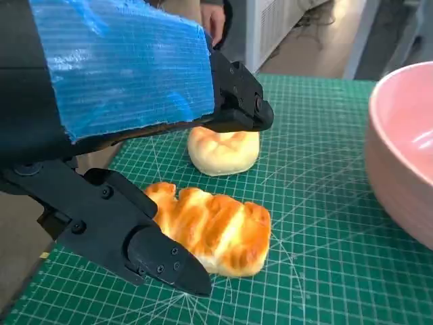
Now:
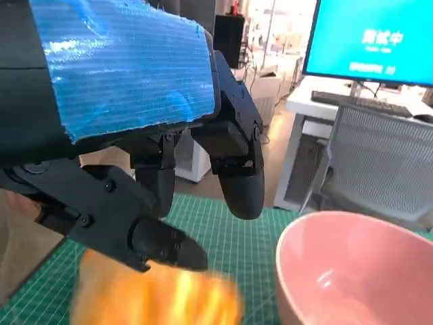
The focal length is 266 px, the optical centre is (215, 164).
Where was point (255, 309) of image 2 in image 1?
[334, 175]
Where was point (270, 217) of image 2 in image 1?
[347, 89]
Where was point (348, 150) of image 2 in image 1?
out of view
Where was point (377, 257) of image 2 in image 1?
out of view
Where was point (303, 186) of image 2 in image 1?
[376, 68]
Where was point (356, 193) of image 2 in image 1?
out of view
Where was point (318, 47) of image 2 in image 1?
out of view
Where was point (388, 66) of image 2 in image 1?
out of view
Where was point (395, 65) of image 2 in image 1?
out of view
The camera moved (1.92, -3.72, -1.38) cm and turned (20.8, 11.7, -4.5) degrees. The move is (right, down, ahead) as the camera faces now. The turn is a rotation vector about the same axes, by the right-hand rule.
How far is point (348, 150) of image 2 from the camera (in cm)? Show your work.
Same point in image 1: out of view, so can't triangulate
Estimated depth ≈ 106.4 cm
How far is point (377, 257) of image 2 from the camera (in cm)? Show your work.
Same point in image 1: out of view, so can't triangulate
Estimated depth ≈ 29.5 cm
